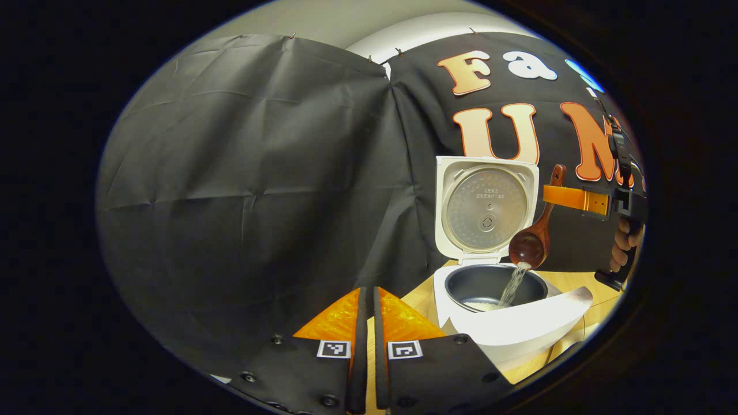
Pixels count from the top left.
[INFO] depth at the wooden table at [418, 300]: 42.2cm
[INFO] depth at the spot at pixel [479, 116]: 51.5cm
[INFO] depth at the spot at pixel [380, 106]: 83.7cm
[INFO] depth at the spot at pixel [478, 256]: 35.1cm
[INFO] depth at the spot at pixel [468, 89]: 52.2cm
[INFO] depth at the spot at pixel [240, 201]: 44.3cm
